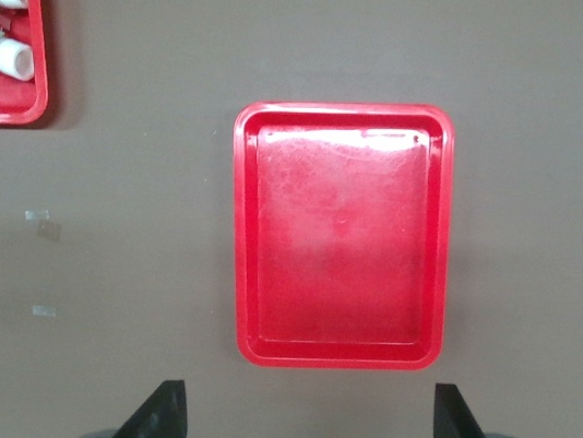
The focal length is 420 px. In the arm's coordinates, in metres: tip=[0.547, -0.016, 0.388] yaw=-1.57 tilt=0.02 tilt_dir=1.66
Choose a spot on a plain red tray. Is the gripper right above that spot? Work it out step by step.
Plain red tray: pixel (343, 185)
Spot straight below the gripper: (337, 249)
Error right in the picture ~ 0.010 m
Error up in the picture ~ 0.082 m
Picture right, in the arm's axes = (cos(yaw), sin(yaw)) = (cos(-1.57), sin(-1.57)) = (0.001, -1.000)
Picture up, in the arm's axes = (-sin(yaw), cos(yaw)) = (1.000, 0.001)
Move = error right * picture right + error up * picture up = 0.010 * (0.001, -1.000) + 0.082 * (1.000, 0.001) = (0.082, -0.010) m
New position = tip + move = (0.547, -0.016) + (0.082, -0.010) = (0.629, -0.026) m
Length of the move = sqrt(0.082**2 + (-0.010)**2) = 0.083 m
Lined up (within 0.02 m)? 0.083 >= 0.02, so no
